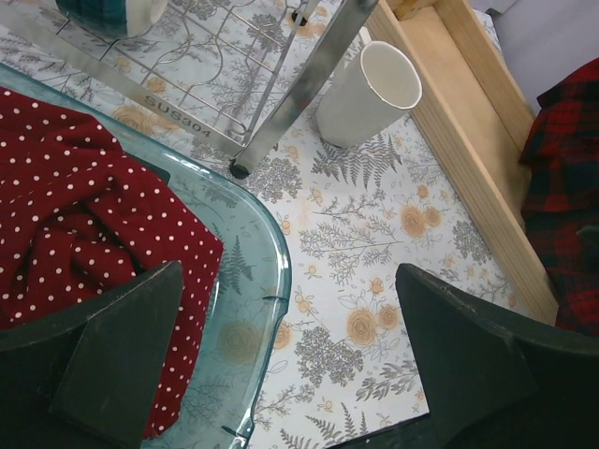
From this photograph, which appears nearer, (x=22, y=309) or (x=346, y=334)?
(x=22, y=309)

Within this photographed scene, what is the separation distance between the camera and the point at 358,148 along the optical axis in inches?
19.44

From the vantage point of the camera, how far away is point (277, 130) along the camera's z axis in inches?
12.73

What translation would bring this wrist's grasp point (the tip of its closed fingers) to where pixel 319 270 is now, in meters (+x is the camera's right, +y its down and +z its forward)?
(0.032, 0.030, 0.263)

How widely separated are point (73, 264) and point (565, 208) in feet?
2.072

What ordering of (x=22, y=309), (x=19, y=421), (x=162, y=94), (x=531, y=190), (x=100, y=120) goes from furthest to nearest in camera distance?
1. (x=531, y=190)
2. (x=162, y=94)
3. (x=100, y=120)
4. (x=22, y=309)
5. (x=19, y=421)

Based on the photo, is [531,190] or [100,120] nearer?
[100,120]

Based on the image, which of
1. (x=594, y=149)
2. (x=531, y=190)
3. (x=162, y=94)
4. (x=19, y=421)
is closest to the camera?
(x=19, y=421)

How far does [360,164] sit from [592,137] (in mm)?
340

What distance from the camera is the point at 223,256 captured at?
316 millimetres

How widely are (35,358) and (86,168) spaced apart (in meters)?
0.214

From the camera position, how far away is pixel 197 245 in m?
0.271

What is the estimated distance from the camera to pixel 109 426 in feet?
0.303

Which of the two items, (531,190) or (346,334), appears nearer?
(346,334)

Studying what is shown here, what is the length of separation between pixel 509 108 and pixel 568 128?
0.397ft

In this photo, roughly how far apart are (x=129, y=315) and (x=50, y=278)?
0.514ft

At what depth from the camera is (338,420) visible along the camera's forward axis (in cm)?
37.4

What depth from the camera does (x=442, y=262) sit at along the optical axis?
1.661ft

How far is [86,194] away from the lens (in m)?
0.230

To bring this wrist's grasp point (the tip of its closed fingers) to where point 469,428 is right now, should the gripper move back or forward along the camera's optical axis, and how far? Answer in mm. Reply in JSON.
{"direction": "back", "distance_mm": 59}

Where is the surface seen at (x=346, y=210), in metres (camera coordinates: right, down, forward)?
(0.068, -0.022, 0.455)

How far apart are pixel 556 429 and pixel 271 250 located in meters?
0.243

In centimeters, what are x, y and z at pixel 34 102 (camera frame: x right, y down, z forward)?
(-17.5, -8.5, 24.6)

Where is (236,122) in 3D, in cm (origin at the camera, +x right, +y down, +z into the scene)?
(-5.9, -11.2, 38.9)

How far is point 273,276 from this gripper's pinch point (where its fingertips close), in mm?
147

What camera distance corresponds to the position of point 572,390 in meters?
0.057

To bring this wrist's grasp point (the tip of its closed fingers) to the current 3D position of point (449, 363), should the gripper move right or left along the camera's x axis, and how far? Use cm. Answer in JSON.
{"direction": "right", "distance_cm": 4.5}
